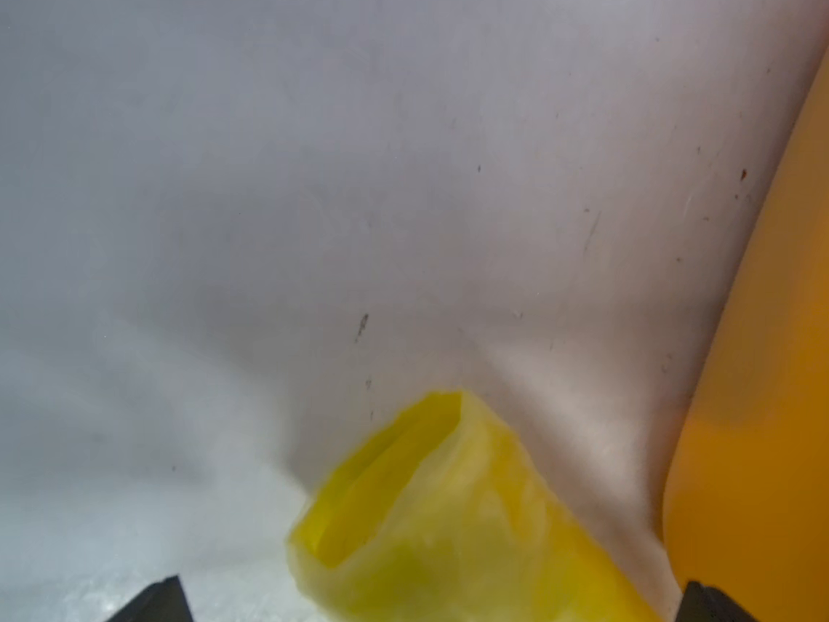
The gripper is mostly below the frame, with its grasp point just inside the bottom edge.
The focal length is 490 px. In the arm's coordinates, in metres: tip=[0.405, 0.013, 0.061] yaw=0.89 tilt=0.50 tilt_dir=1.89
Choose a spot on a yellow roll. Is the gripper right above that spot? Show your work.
Yellow roll: at (441, 554)
Spot straight below the gripper: (454, 615)
Gap right in the image ≈ -0.002 m
Gap up in the image ≈ 0.012 m
Image right, in the arm's axes = (cos(yaw), sin(yaw)) = (cos(0.89), sin(0.89)) = (0.629, 0.777)
Image up, in the arm's axes = (-sin(yaw), cos(yaw)) = (-0.777, 0.629)
Move = gap right · image right + gap up · image up = -0.002 · (0.629, 0.777) + 0.012 · (-0.777, 0.629) = (-0.011, 0.006) m
Goal = tip + move = (0.405, 0.013) + (-0.011, 0.006) = (0.394, 0.019) m
Distance to move = √((-0.011)² + 0.006²) = 0.013 m
Lined up (within 0.02 m)? 0.013 < 0.02, so yes
